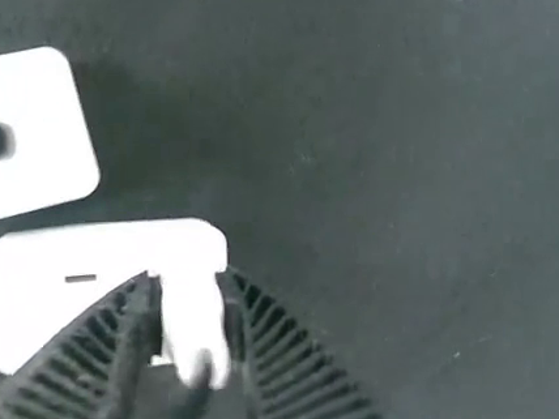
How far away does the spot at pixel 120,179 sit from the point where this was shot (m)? Approx. 0.136 m.
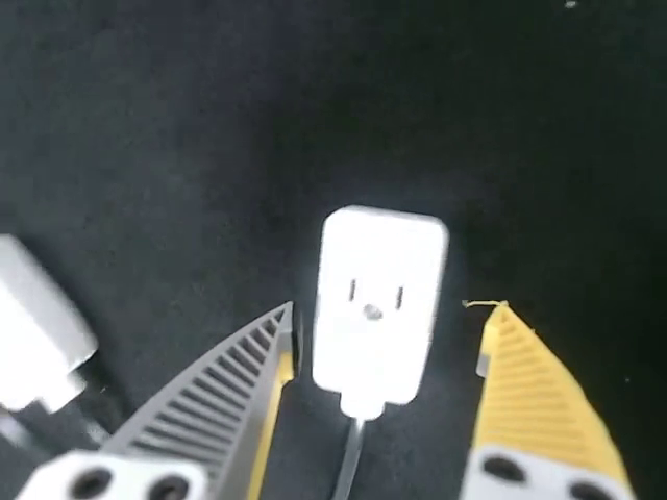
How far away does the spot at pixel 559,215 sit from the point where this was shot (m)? Approx. 0.130 m.
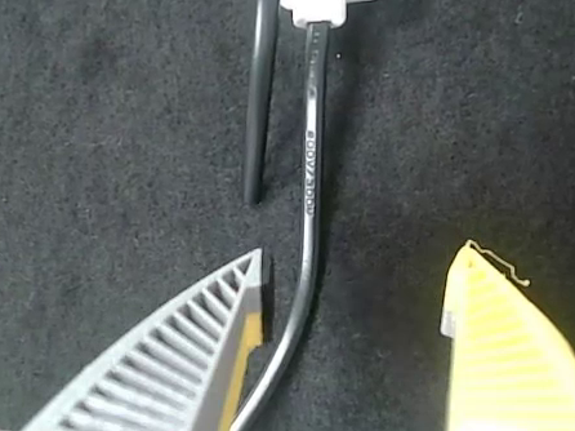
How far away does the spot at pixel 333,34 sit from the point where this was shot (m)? Approx. 0.139 m.
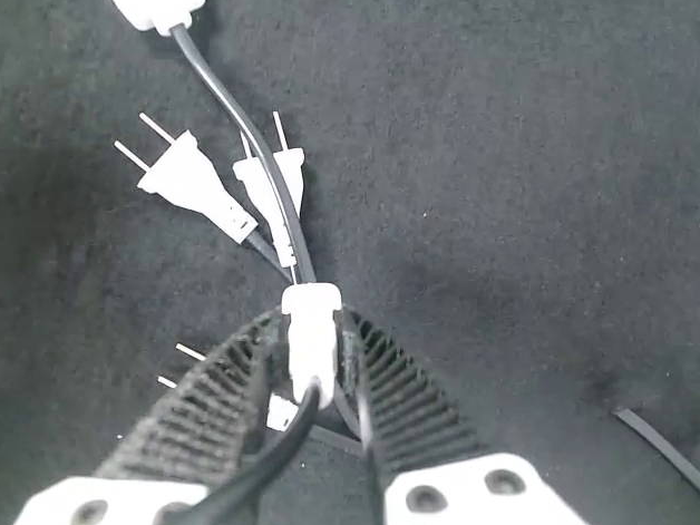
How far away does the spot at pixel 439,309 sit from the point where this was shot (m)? Approx. 0.185 m.
